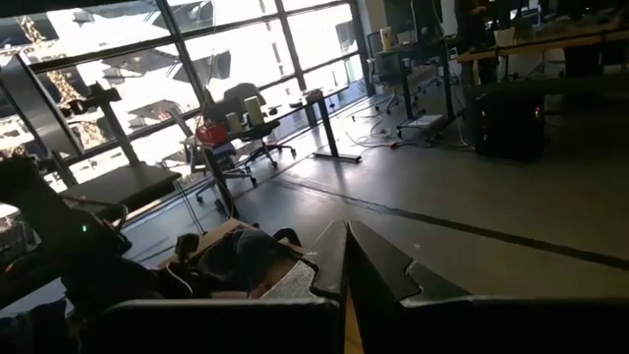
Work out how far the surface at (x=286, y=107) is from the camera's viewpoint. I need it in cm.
about 304.6 cm
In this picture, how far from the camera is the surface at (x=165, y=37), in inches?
about 141.1 in
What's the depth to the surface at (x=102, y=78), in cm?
about 324.3 cm
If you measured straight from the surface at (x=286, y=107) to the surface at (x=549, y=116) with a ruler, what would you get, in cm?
about 270.2 cm
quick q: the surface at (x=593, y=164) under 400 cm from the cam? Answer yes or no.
yes
